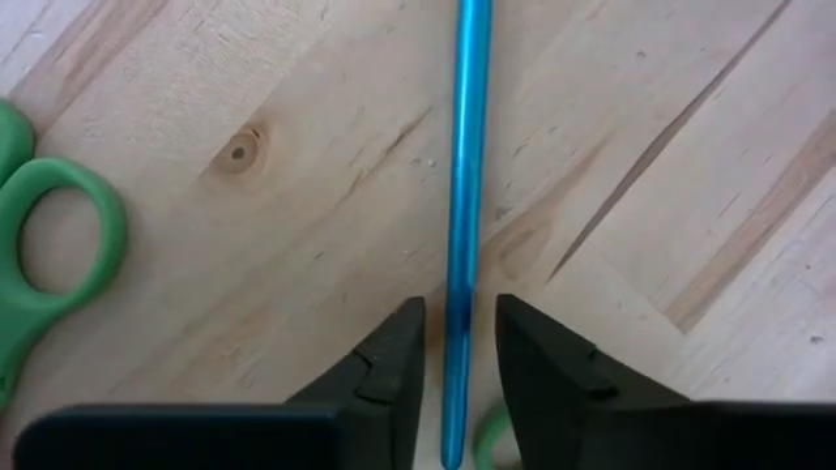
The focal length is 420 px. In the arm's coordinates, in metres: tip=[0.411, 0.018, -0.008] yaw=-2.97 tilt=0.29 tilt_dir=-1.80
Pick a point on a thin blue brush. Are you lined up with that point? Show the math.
Thin blue brush: pixel (465, 196)
Going straight down, the gripper lands at: (459, 311)
Offset right in the image ≈ 0.001 m
Offset up in the image ≈ 0.029 m
Image right, in the arm's axes = (cos(yaw), sin(yaw)) = (cos(-2.97), sin(-2.97)) = (-0.985, -0.171)
Image up, in the arm's axes = (-sin(yaw), cos(yaw)) = (0.171, -0.985)
Move = offset right · image right + offset up · image up = 0.001 · (-0.985, -0.171) + 0.029 · (0.171, -0.985) = (0.004, -0.029) m
Target = tip + move = (0.411, 0.018) + (0.004, -0.029) = (0.415, -0.011) m
Length of the move = √(0.004² + (-0.029)²) = 0.029 m
Lined up (within 0.02 m)? 0.029 ≥ 0.02, so no
